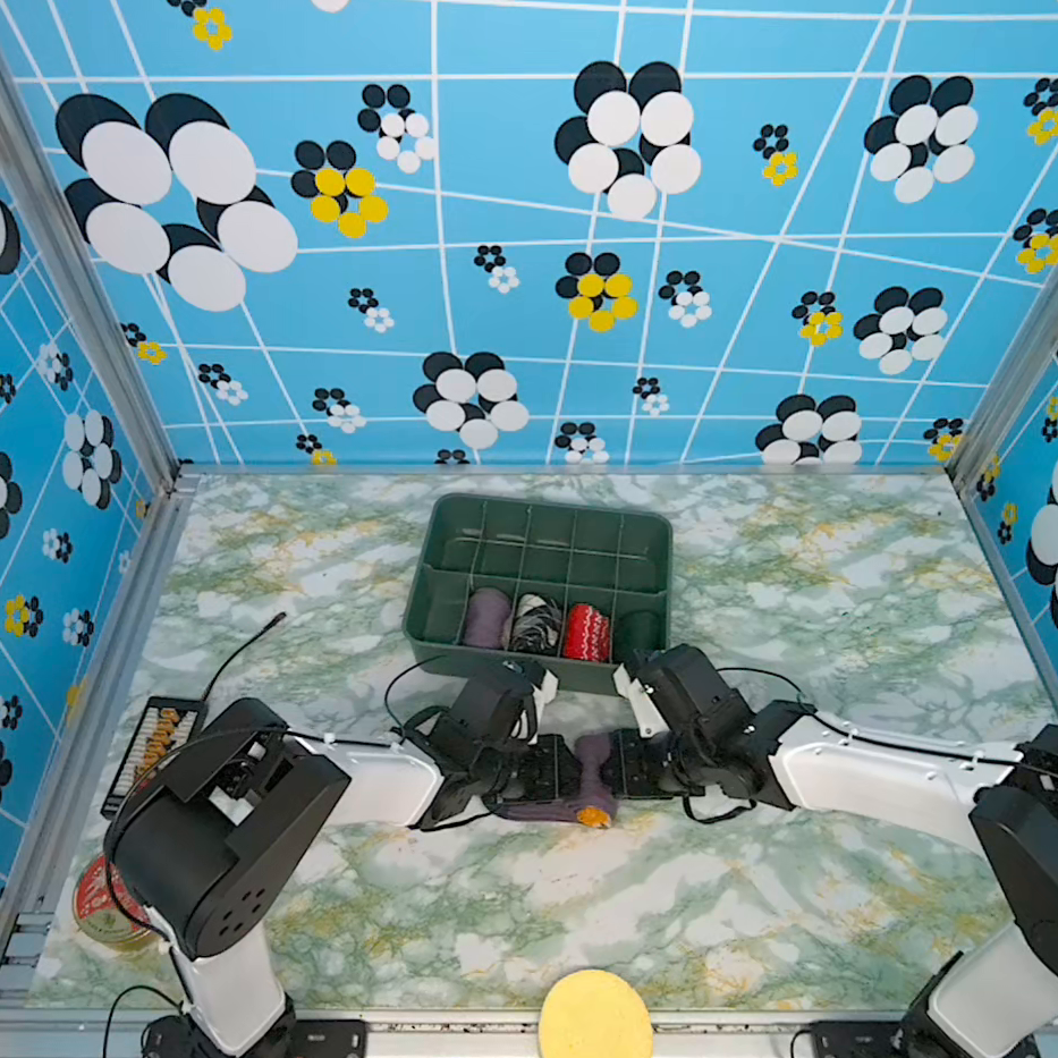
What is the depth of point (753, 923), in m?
0.833
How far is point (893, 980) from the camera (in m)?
0.801
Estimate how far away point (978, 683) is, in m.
0.999
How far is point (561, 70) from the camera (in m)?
0.852
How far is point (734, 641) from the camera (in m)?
1.042
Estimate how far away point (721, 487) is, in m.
1.203
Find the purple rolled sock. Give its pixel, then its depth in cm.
(489, 608), 99.8 cm
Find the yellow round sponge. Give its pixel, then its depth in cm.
(597, 1034), 73.7 cm
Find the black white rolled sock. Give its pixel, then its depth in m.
(536, 624), 0.978 m
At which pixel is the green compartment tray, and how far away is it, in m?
(581, 590), 1.008 m
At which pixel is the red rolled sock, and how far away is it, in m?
(589, 629), 0.984 m
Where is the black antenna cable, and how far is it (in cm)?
(278, 618), 106.4 cm
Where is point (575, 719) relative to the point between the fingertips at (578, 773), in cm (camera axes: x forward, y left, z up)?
5.8, -0.1, 4.8
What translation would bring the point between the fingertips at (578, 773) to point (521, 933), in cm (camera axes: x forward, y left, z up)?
-8.9, 6.5, -13.4
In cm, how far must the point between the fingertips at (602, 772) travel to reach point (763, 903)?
20.3
